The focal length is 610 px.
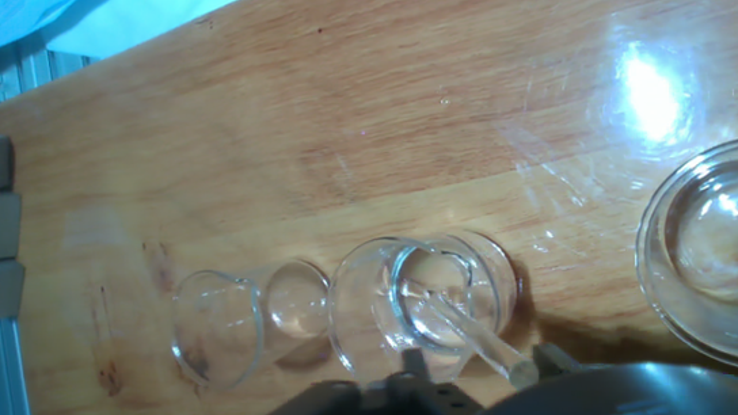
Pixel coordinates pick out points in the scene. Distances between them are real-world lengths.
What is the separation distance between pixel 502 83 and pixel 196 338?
310mm

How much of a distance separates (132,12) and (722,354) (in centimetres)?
48.2

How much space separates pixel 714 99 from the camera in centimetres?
32.1

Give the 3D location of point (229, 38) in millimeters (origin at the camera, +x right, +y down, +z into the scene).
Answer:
(-104, -127, 465)

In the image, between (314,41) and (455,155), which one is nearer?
(455,155)

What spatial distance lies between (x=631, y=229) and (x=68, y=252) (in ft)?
1.556

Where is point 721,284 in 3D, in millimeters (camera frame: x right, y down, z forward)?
(185, 40, 322)

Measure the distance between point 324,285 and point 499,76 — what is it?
18.4 cm

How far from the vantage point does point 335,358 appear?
434 mm

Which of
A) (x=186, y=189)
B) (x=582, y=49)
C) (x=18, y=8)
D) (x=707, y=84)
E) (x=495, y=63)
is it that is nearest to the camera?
(x=707, y=84)

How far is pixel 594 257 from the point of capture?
35.1 centimetres

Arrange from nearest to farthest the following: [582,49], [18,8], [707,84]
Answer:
[707,84], [582,49], [18,8]

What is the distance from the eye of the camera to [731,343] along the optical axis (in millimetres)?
244

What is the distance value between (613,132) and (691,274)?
0.286ft

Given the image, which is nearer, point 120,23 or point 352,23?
point 352,23

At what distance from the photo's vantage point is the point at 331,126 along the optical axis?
0.428 meters

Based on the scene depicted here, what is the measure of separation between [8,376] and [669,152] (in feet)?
2.041

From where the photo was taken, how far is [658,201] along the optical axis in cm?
33.5

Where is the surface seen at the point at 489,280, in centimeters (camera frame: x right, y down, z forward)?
(7.2, 4.4, 36.9)

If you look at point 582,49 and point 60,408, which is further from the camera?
point 60,408

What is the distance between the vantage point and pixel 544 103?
1.182 feet

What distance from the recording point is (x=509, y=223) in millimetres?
373

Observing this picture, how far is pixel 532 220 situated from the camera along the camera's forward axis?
36.7cm
